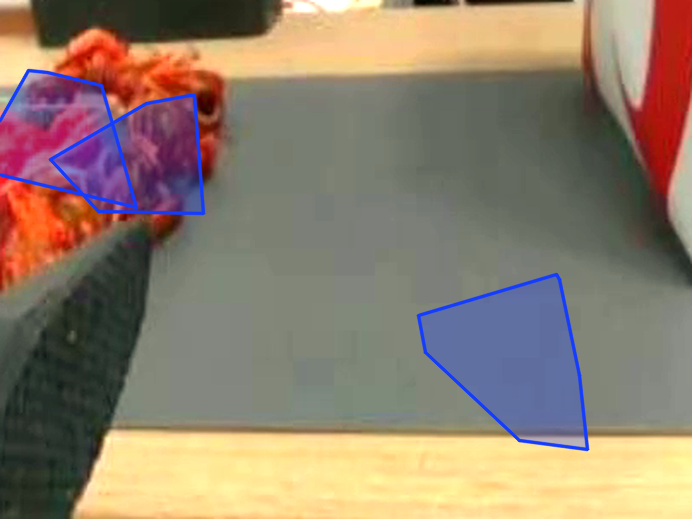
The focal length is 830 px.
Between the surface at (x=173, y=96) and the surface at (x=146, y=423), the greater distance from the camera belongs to the surface at (x=173, y=96).
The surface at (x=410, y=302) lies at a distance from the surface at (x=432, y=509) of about 11.1 centimeters.
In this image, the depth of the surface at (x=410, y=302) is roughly 36.4 centimeters.
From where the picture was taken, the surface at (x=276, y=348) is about 34.7 centimeters away.
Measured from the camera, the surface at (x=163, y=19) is 81.7 centimeters away.
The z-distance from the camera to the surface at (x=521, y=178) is 46.8 centimeters.
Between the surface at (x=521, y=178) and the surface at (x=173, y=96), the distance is 21.9 centimeters.
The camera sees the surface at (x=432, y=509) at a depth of 26.2 centimeters.
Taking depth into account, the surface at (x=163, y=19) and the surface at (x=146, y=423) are 55.7 centimeters apart.
